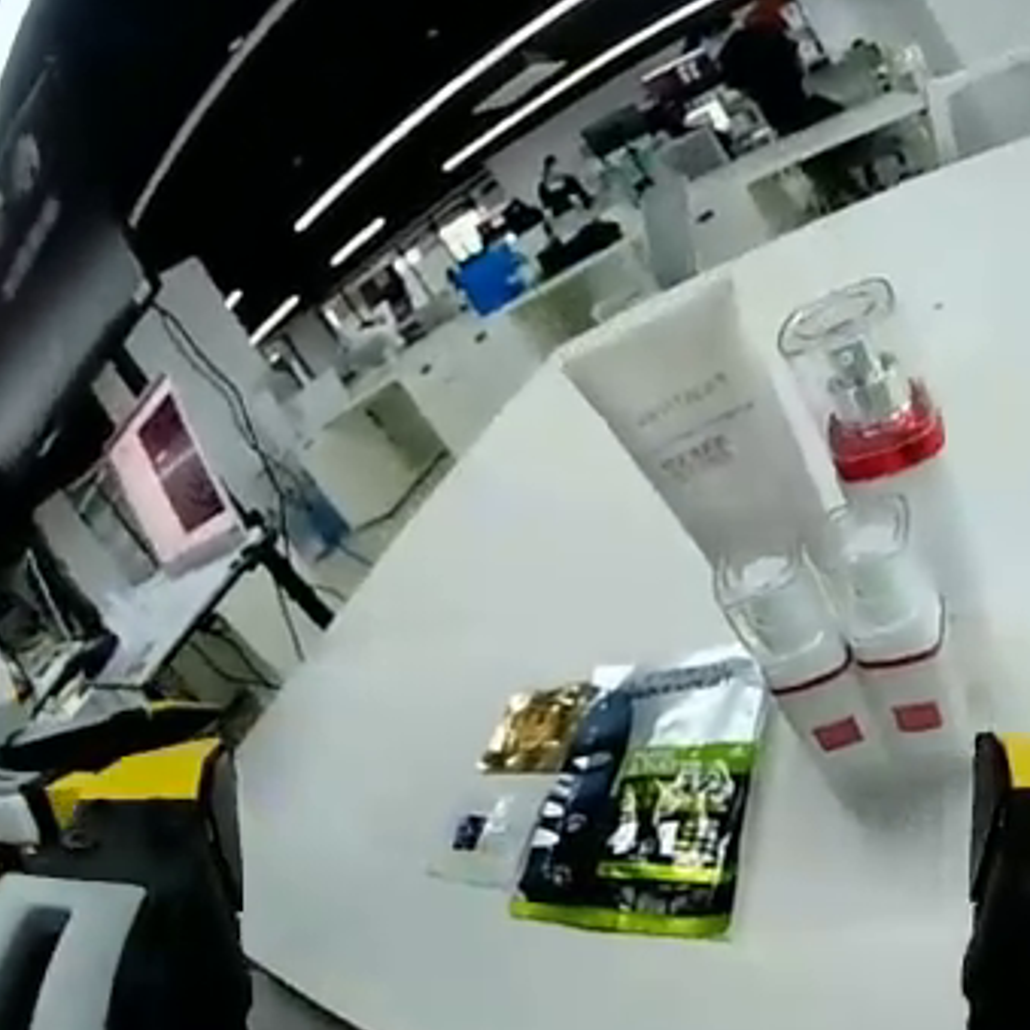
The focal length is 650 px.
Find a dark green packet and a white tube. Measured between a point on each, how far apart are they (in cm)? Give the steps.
Dark green packet: pixel (639, 837), depth ≈ 25.4 cm
White tube: pixel (679, 387), depth ≈ 20.3 cm
Gap across the image ≈ 19.1 cm
Depth gap = 25.4 − 20.3 = 5.1 cm
Total distance = √(gap across the image² + depth gap²) = √(19.1² + 5.1²) = 19.8 cm
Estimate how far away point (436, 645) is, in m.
0.530
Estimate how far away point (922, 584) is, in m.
0.162
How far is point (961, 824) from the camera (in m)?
0.178
